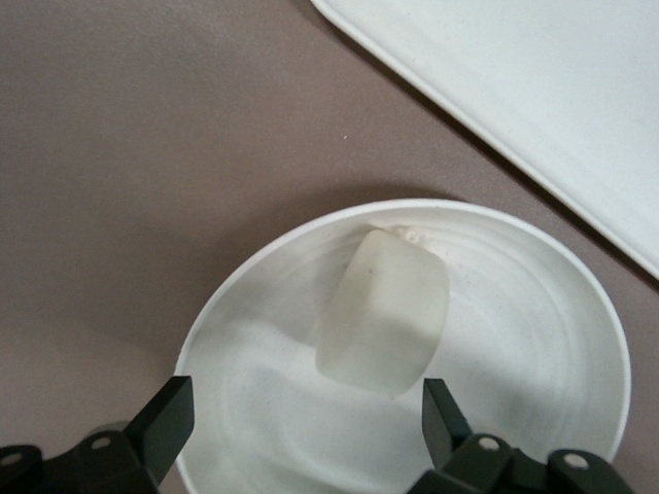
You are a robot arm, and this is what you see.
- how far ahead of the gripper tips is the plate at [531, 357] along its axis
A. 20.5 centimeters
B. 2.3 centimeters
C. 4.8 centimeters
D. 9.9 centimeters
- B
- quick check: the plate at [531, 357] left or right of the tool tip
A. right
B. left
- A
